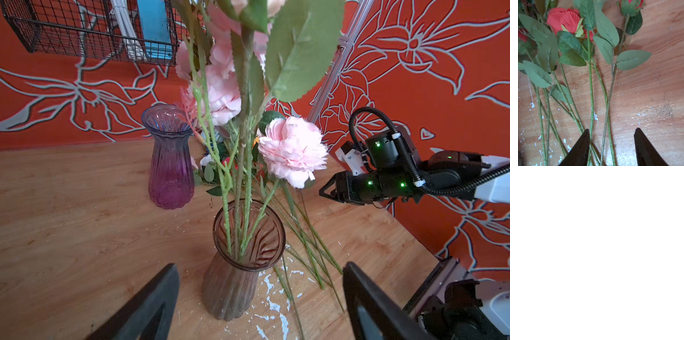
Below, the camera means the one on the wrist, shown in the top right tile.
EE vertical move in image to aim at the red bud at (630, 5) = up
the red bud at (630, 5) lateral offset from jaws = 3.4 cm right
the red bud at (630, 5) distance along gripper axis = 13.9 cm
